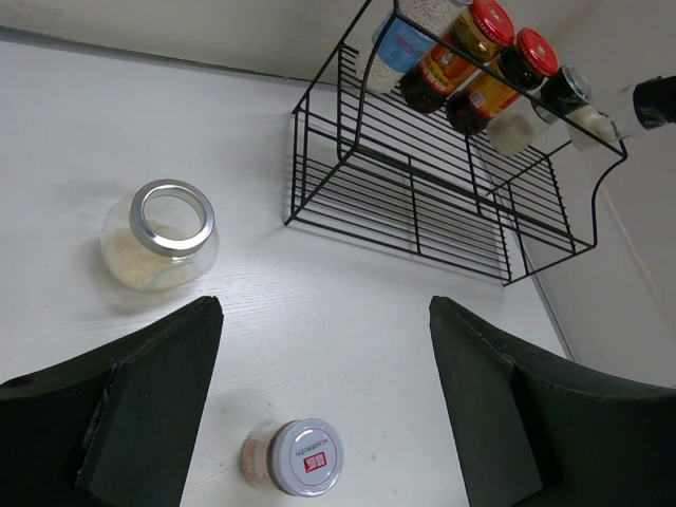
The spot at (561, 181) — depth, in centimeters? About 79.9 cm from the camera.
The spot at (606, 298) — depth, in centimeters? About 75.0 cm from the camera.
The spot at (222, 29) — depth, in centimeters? About 53.5 cm from the camera.
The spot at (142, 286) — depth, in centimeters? About 38.3 cm from the camera.
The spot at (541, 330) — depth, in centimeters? About 72.9 cm from the camera.
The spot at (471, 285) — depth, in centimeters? About 67.3 cm from the camera.
